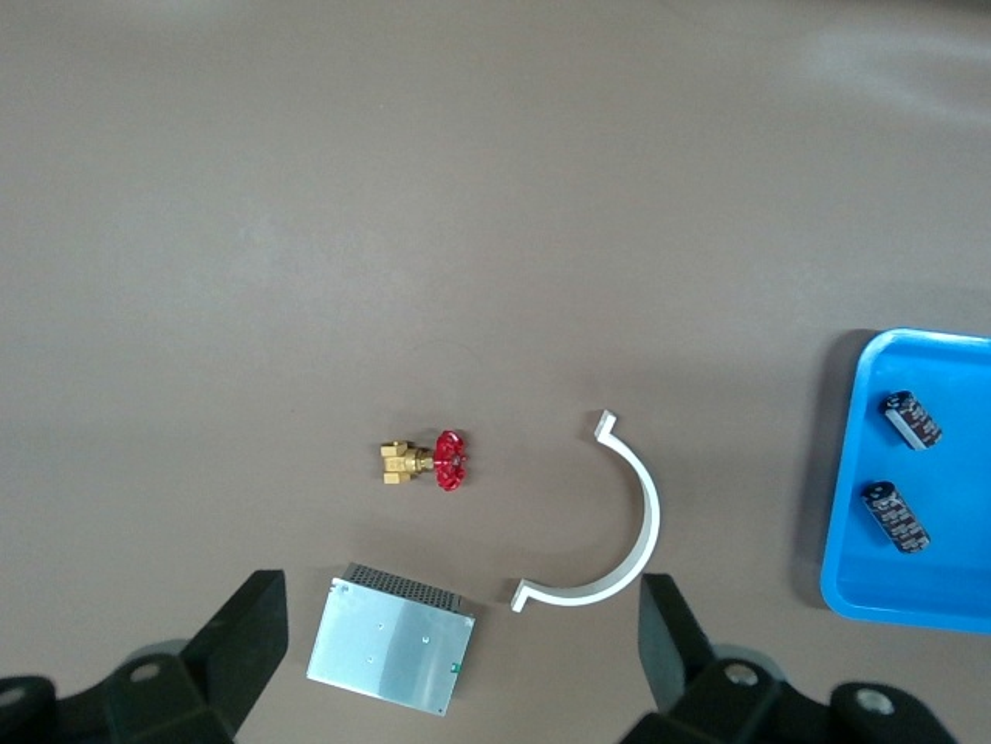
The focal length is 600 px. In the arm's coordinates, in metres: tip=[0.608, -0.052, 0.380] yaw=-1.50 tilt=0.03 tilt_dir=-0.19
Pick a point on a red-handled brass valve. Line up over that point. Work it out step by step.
Red-handled brass valve: at (404, 461)
Where the gripper would land: (486, 423)
Error right in the picture ≈ -0.071 m
Error up in the picture ≈ -0.029 m
Picture right, in the arm's axes = (cos(yaw), sin(yaw)) = (cos(-1.50), sin(-1.50)) = (0.071, -0.997)
Picture up, in the arm's axes = (-sin(yaw), cos(yaw)) = (0.997, 0.071)
Move = error right × picture right + error up × picture up = -0.071 × (0.071, -0.997) + (-0.029) × (0.997, 0.071) = (-0.034, 0.069) m
Target = tip + move = (0.608, -0.052) + (-0.034, 0.069) = (0.574, 0.017) m
Length of the move = √((-0.034)² + 0.069²) = 0.077 m
Lined up to begin with (within 0.02 m)? 0.077 ≥ 0.02, so no
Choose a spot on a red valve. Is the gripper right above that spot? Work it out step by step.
Red valve: at (449, 453)
Where the gripper would land: (486, 423)
Error right in the picture ≈ -0.030 m
Error up in the picture ≈ -0.020 m
Picture right, in the arm's axes = (cos(yaw), sin(yaw)) = (cos(-1.50), sin(-1.50)) = (0.071, -0.997)
Picture up, in the arm's axes = (-sin(yaw), cos(yaw)) = (0.997, 0.071)
Move = error right × picture right + error up × picture up = -0.030 × (0.071, -0.997) + (-0.020) × (0.997, 0.071) = (-0.022, 0.028) m
Target = tip + move = (0.608, -0.052) + (-0.022, 0.028) = (0.586, -0.024) m
Length of the move = √((-0.022)² + 0.028²) = 0.036 m
Lined up (within 0.02 m)? 0.036 ≥ 0.02, so no
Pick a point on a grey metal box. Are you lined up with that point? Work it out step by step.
Grey metal box: at (394, 634)
Where the gripper would land: (486, 423)
Error right in the picture ≈ -0.085 m
Error up in the picture ≈ -0.181 m
Picture right, in the arm's axes = (cos(yaw), sin(yaw)) = (cos(-1.50), sin(-1.50)) = (0.071, -0.997)
Picture up, in the arm's axes = (-sin(yaw), cos(yaw)) = (0.997, 0.071)
Move = error right × picture right + error up × picture up = -0.085 × (0.071, -0.997) + (-0.181) × (0.997, 0.071) = (-0.186, 0.072) m
Target = tip + move = (0.608, -0.052) + (-0.186, 0.072) = (0.422, 0.020) m
Length of the move = √((-0.186)² + 0.072²) = 0.199 m
Lined up (within 0.02 m)? 0.199 ≥ 0.02, so no
